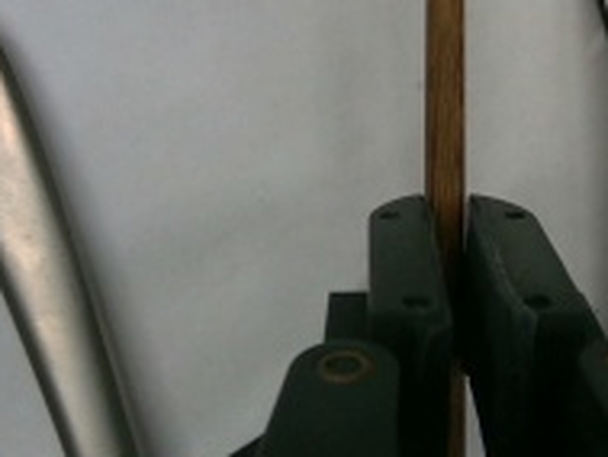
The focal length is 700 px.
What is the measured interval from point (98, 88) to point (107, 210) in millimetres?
21

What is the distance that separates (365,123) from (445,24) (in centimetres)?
3.7

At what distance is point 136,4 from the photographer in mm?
125

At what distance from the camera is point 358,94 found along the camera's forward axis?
0.125 meters

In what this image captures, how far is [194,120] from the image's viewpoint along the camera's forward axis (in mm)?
125

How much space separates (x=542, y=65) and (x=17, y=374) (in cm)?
10.7

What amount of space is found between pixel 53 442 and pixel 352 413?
0.082 m

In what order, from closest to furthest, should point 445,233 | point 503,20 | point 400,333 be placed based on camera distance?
point 400,333
point 445,233
point 503,20

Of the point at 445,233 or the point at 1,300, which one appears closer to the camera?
the point at 445,233

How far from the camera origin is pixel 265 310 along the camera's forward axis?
0.125 m

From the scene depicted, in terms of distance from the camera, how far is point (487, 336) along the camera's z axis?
0.081 meters

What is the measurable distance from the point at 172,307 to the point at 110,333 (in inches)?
0.44

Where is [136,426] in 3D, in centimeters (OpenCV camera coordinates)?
(-2.8, 3.4, 12.5)

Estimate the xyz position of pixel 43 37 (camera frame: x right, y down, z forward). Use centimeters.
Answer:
(-4.4, -3.3, 12.5)

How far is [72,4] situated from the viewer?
12.5 cm

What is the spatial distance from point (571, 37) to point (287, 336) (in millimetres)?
75

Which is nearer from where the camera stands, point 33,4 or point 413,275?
point 413,275

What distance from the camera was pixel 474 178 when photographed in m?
0.124

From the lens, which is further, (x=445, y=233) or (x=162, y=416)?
(x=162, y=416)

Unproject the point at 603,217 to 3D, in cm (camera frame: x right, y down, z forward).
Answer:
(5.6, -0.2, 12.4)

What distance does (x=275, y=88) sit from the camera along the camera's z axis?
12.5 centimetres

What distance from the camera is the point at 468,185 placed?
0.408ft

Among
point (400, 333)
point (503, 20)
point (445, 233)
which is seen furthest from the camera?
point (503, 20)
